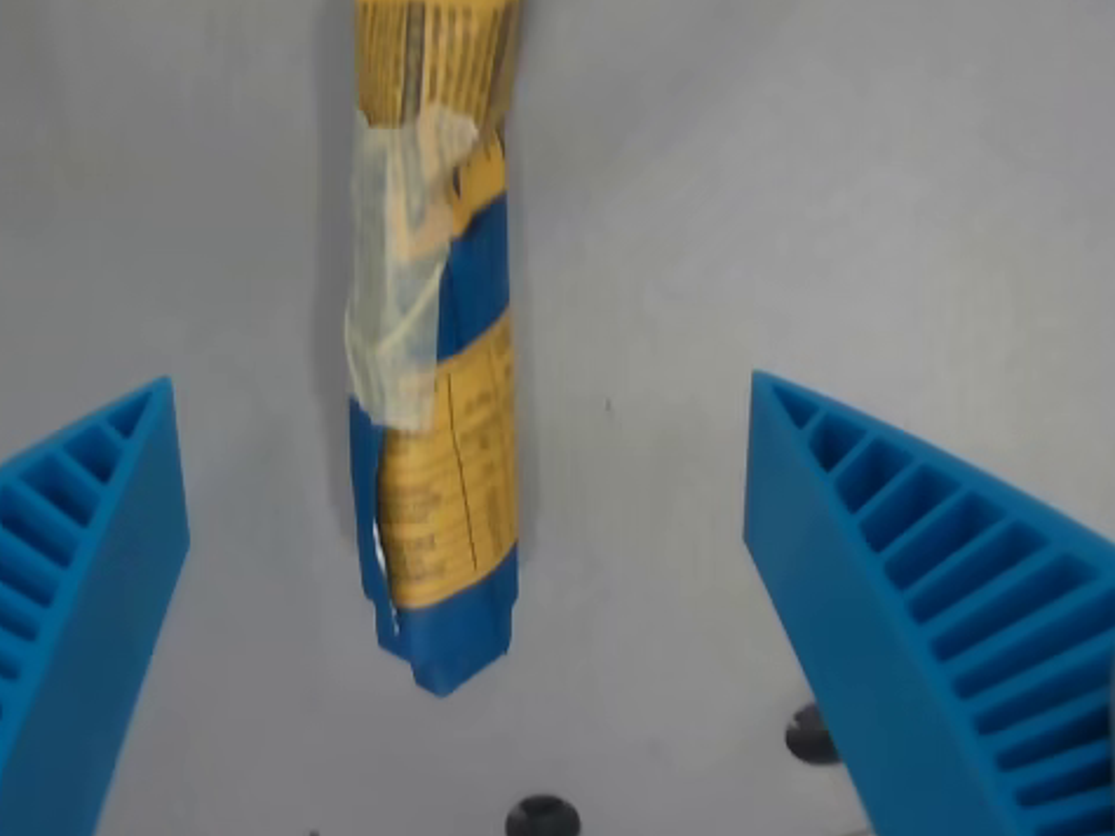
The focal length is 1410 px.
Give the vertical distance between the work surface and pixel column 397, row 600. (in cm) 3.6
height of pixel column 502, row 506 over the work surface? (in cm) 2.3
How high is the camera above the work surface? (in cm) 28.0
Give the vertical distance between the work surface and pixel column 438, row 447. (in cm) 3.5
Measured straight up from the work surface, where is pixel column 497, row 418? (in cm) 2.3
